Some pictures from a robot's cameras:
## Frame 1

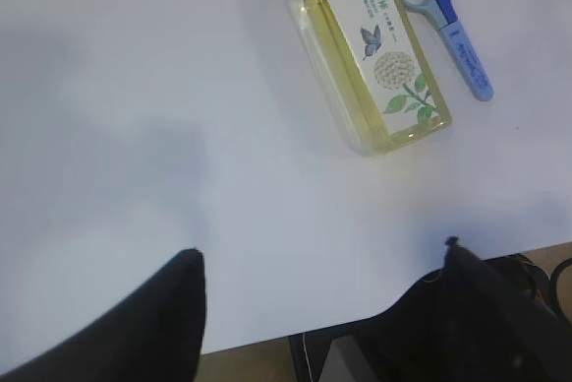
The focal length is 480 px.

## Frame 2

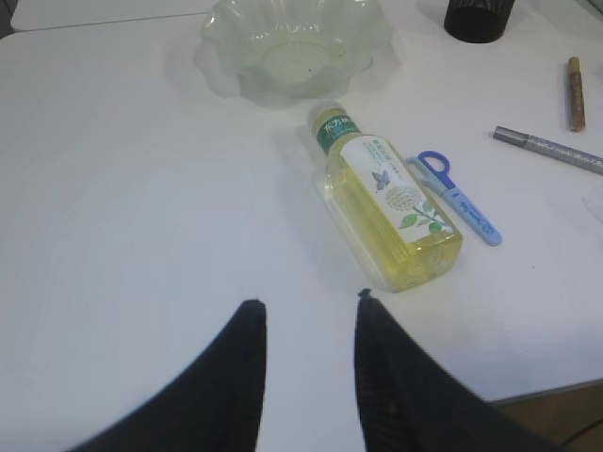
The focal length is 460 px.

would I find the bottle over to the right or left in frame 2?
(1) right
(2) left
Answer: (1)
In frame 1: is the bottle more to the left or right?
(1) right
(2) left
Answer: (1)
